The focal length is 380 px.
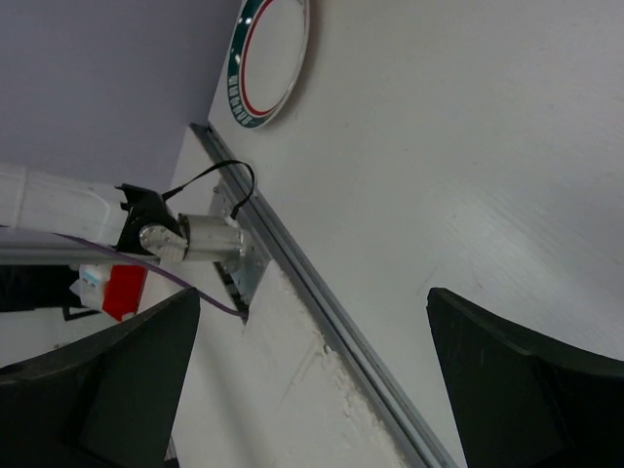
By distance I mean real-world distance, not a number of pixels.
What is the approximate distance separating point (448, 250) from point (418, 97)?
0.131 meters

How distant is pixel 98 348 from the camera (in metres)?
0.087

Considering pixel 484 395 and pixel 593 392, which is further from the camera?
pixel 484 395

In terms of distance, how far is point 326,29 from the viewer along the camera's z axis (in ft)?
1.388

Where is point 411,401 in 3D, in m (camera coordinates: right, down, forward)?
(0.078, 0.135, 0.312)

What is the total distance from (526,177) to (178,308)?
229 mm

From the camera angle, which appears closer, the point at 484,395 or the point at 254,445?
the point at 484,395

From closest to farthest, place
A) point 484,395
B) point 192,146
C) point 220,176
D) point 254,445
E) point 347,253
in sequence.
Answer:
point 484,395, point 347,253, point 254,445, point 220,176, point 192,146

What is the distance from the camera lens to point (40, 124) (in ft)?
2.015

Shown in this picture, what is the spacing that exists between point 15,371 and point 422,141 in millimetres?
303

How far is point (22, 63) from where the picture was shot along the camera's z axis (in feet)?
1.827

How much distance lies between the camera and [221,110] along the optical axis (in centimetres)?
63.2

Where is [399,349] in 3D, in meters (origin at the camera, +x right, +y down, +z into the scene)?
(0.070, 0.096, 0.325)

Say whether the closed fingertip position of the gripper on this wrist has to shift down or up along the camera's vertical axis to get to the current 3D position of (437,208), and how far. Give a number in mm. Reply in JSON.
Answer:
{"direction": "up", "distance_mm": 46}

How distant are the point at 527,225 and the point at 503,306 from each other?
5.6 centimetres

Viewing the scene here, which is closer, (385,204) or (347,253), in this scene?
(385,204)

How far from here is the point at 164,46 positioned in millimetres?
624

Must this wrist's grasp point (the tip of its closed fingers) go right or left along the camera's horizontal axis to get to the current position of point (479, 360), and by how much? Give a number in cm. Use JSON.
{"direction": "right", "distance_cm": 4.6}

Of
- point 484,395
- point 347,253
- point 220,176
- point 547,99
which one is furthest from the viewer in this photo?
point 220,176

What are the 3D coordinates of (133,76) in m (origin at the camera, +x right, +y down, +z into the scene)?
(-0.305, -0.266, 0.632)

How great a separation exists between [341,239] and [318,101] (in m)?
0.160

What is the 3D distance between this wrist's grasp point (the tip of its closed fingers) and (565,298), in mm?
172

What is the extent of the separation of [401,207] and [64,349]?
0.919 ft

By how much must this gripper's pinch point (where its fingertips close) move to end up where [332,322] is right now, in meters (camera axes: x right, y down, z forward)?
(0.019, 0.064, 0.243)

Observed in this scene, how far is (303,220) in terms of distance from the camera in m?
0.440

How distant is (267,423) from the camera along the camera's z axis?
0.472 meters

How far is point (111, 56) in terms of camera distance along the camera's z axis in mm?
600
